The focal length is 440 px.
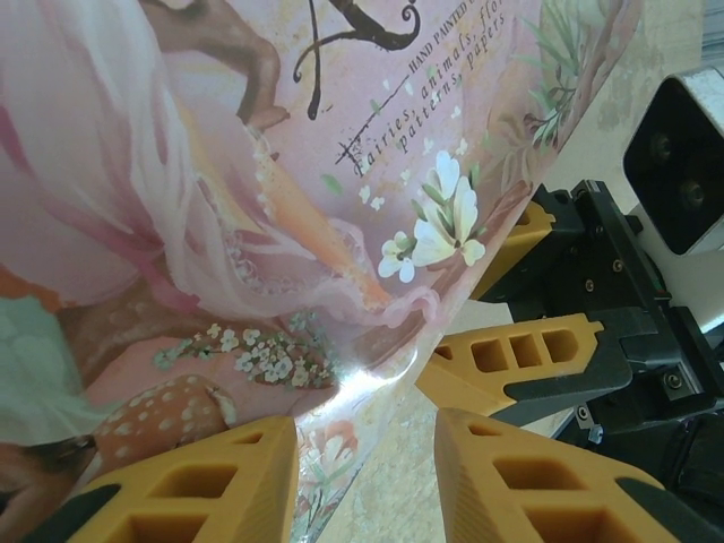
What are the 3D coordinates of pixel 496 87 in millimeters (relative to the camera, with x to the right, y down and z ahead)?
(36, -47, 114)

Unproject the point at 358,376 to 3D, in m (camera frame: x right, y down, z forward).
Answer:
(0.000, 0.025, 0.102)

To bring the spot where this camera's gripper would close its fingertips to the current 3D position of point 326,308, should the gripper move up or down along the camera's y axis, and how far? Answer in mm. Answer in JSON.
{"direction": "up", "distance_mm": 26}

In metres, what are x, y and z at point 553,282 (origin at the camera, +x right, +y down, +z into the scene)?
(0.084, 0.006, 0.187)

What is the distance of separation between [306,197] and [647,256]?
0.14 m

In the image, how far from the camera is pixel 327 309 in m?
0.10

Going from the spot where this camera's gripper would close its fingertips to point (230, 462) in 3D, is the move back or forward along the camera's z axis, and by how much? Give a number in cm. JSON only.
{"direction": "back", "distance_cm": 2.3}

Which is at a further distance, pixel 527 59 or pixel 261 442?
pixel 527 59

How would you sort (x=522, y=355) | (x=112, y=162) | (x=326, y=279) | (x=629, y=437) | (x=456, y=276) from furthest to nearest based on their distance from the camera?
(x=629, y=437), (x=522, y=355), (x=456, y=276), (x=326, y=279), (x=112, y=162)

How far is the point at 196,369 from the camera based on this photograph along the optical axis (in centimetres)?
7.9

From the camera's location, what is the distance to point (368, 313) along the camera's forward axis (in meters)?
0.10

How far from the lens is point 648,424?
0.16 m

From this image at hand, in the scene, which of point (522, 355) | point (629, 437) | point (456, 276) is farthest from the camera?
point (629, 437)

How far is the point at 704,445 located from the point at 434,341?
0.35 m

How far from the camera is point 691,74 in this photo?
4.58 inches

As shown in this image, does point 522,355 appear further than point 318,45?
Yes

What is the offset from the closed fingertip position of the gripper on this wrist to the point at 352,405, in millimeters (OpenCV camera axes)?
(-2, -3, 8)

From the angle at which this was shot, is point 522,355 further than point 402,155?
Yes

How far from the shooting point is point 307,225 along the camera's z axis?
8.8 centimetres

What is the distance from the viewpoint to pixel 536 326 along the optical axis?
143 millimetres

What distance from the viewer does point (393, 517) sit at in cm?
25.8

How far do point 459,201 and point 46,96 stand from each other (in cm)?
8.8

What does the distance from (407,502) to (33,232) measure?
0.26 meters

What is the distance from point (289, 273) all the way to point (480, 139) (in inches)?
2.50

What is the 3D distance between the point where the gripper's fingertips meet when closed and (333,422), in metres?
0.008

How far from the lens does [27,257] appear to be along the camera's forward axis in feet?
0.20

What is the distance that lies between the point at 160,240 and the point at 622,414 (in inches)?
6.47
